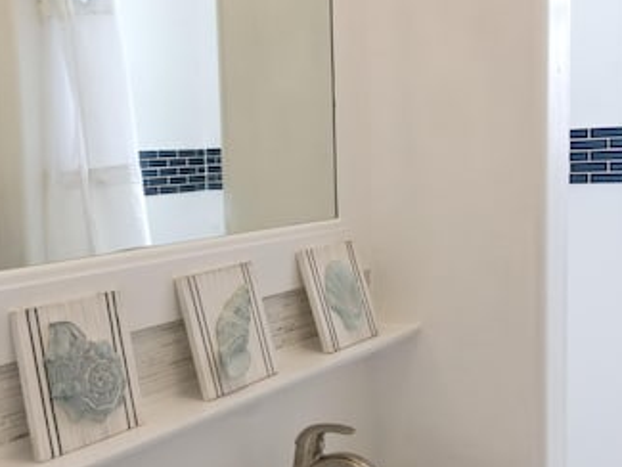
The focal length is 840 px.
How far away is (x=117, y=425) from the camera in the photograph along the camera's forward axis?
3.28ft

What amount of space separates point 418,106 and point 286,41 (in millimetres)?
296

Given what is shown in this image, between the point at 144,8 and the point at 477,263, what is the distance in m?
0.77

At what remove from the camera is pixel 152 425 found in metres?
1.04

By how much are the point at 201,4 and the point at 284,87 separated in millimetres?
226

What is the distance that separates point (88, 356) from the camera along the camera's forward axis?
0.98m

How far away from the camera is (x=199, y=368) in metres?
1.15

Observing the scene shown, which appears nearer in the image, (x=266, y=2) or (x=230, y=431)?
(x=230, y=431)

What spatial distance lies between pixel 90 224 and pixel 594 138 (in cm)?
168

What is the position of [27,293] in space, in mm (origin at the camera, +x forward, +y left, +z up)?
(959, 332, -71)

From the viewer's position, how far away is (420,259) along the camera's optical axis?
1618 millimetres

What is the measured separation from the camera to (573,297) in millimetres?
2547

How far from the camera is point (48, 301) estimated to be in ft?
3.21

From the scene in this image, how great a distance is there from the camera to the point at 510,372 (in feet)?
5.09

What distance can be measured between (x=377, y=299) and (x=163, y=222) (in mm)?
509

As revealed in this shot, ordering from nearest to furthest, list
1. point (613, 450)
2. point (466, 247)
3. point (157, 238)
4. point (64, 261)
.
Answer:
point (64, 261) → point (157, 238) → point (466, 247) → point (613, 450)

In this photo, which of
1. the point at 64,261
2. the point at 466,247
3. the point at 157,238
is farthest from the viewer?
the point at 466,247

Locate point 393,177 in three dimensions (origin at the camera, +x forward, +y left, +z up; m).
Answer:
(1.64, -0.16, 0.11)

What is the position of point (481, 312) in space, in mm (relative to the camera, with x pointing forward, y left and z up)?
(1567, -308, -145)

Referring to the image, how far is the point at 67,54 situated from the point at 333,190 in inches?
22.4

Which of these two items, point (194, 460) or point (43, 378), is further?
point (194, 460)

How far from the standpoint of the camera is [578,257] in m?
2.53

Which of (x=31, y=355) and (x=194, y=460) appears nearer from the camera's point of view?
(x=31, y=355)
